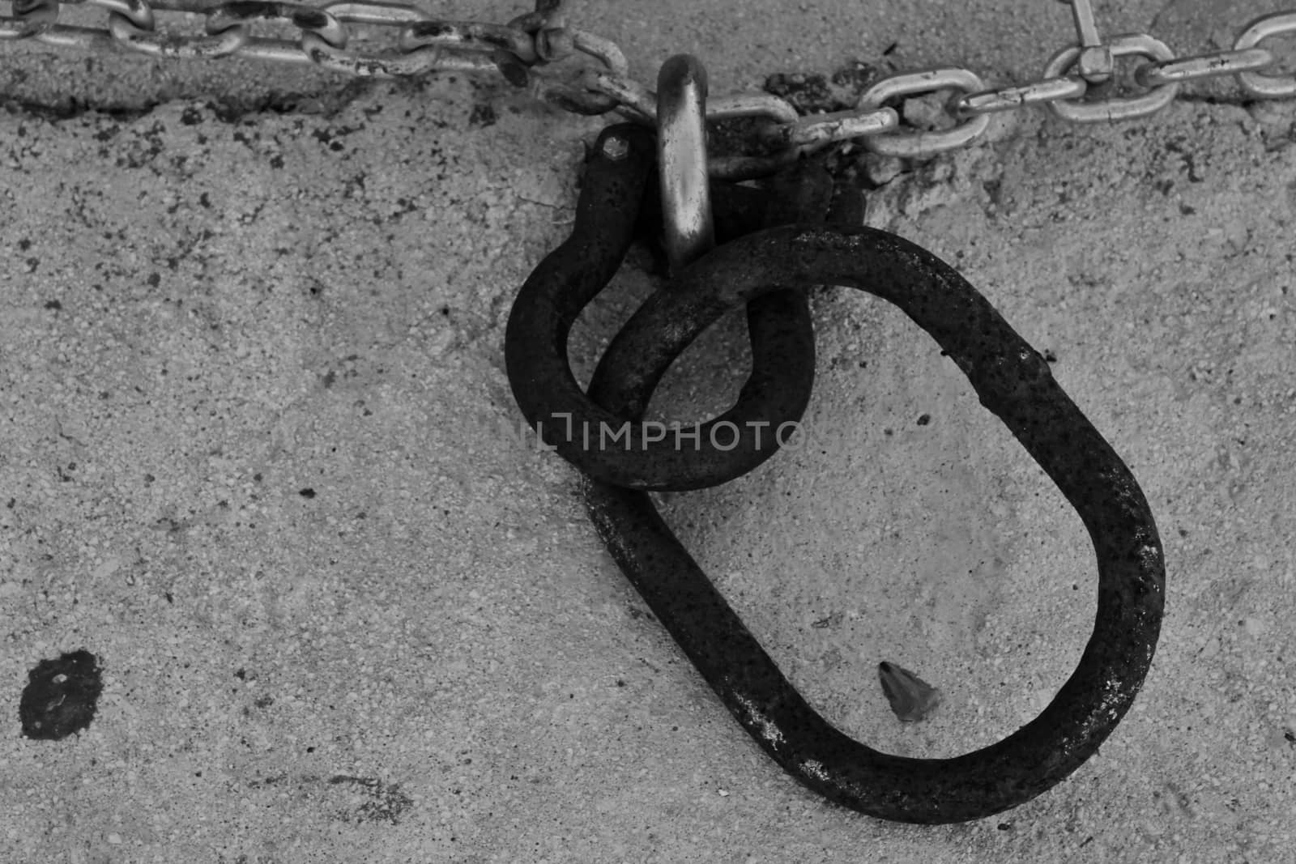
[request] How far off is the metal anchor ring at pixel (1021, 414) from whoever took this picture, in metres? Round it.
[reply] 0.60 m
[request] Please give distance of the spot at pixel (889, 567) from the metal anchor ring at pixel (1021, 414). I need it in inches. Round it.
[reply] 4 in
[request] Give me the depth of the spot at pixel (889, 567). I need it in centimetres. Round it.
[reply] 67 cm
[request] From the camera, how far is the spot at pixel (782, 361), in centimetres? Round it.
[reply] 62 cm
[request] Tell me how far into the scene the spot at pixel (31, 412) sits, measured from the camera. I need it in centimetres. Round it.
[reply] 65 cm
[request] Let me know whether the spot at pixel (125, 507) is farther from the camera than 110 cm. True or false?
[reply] false
